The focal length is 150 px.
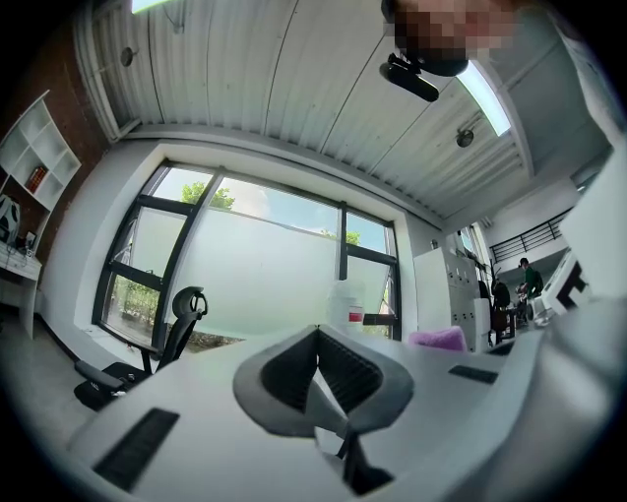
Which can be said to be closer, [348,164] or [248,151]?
[248,151]

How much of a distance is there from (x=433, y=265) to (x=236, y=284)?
200.8cm

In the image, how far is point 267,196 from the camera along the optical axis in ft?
5.439

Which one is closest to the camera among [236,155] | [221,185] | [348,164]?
[236,155]

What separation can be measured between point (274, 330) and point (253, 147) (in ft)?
6.193

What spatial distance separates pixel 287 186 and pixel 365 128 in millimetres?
1111

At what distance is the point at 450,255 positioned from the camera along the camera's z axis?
1306 millimetres

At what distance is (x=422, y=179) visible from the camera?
1.647 meters

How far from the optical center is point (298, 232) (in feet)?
5.319

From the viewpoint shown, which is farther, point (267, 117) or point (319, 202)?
point (319, 202)

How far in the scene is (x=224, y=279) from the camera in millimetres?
1232

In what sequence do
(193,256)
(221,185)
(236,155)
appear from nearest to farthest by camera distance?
(193,256) → (236,155) → (221,185)

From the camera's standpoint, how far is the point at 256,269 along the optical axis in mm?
1355

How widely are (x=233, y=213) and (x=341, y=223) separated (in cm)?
123.3

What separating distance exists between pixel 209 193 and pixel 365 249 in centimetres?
192.7

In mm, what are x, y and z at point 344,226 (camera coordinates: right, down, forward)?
(368, -292, 1753)

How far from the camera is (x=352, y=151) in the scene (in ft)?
4.951

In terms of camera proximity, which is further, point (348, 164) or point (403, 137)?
point (348, 164)

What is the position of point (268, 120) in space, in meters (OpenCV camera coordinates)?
(-0.485, -1.403, 1.250)

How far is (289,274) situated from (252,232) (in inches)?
22.66

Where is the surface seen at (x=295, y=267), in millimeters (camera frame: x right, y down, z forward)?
(-179, 165, 1482)

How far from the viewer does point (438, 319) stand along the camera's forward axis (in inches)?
43.96

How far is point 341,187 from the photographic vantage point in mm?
1680
